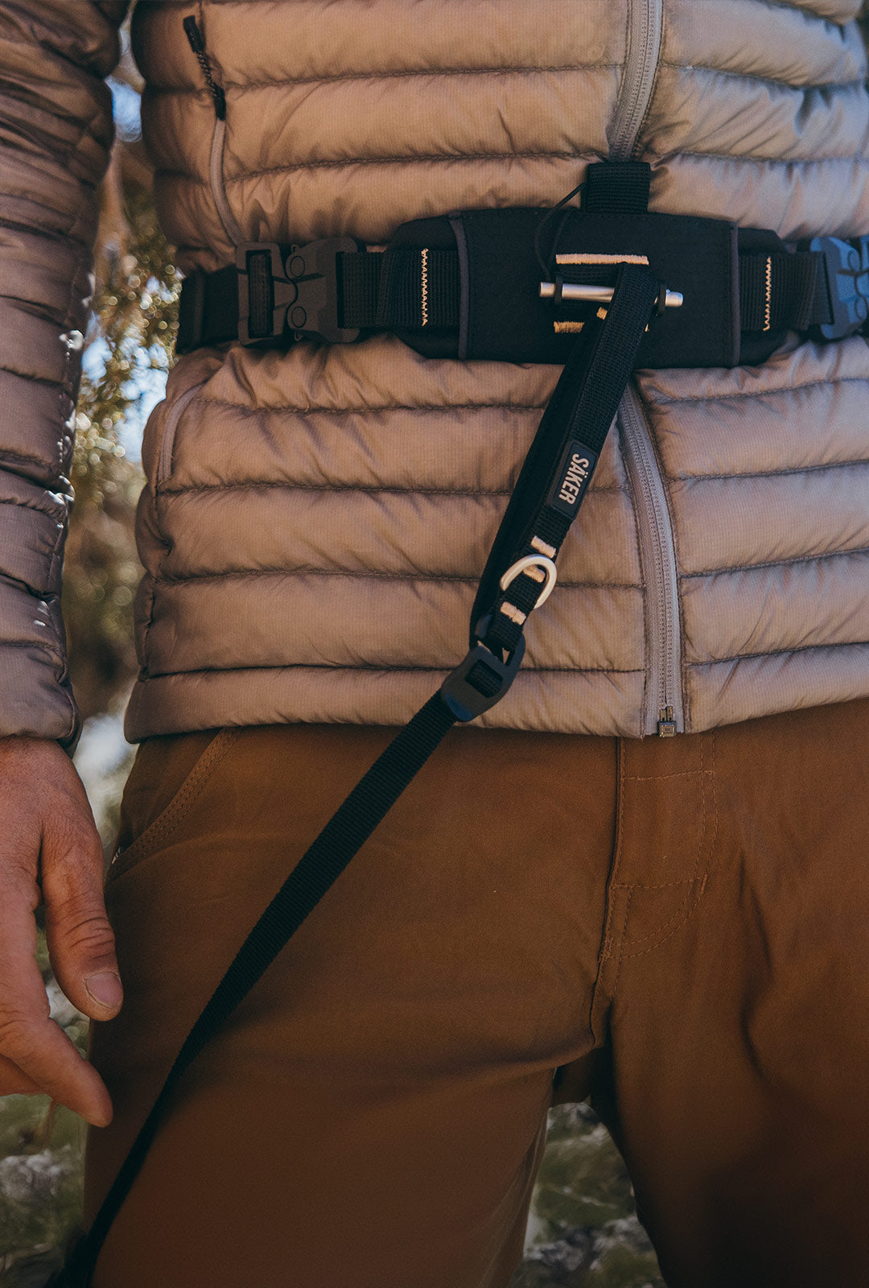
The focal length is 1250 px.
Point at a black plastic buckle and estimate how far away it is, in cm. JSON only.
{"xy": [291, 291], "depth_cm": 59.0}
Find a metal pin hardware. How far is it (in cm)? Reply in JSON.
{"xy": [599, 294], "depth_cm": 56.2}
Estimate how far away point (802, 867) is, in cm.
58.5
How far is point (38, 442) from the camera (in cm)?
61.4
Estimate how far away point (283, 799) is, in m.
0.59
